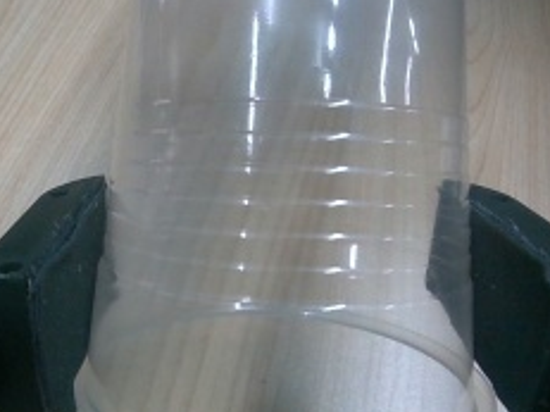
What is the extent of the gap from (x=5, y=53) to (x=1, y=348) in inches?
7.50

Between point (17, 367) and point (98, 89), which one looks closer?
point (17, 367)

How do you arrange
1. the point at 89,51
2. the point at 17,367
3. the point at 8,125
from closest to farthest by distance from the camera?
the point at 17,367
the point at 8,125
the point at 89,51

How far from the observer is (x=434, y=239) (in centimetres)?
8.0

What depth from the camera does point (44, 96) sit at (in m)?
0.204

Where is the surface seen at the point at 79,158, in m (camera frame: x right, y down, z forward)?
(-0.074, -0.018, 0.189)

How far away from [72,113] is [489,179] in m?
0.163

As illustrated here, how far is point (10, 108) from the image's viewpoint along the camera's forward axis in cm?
19.9

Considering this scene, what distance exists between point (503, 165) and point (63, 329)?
7.02 inches

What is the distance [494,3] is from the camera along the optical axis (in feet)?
0.856

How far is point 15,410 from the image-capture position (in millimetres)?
69

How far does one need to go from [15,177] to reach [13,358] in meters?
0.132

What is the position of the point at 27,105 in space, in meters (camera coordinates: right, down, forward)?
(-0.101, -0.041, 0.201)

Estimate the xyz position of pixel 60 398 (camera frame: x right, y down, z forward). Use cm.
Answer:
(-3.2, 2.9, 7.4)

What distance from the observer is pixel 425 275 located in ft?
0.261

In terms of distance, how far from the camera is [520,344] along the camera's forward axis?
0.077m

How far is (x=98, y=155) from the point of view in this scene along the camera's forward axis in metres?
0.190

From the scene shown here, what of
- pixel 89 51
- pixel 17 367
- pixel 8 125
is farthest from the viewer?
pixel 89 51

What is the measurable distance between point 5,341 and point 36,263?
1.1cm

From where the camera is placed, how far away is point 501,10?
258 millimetres
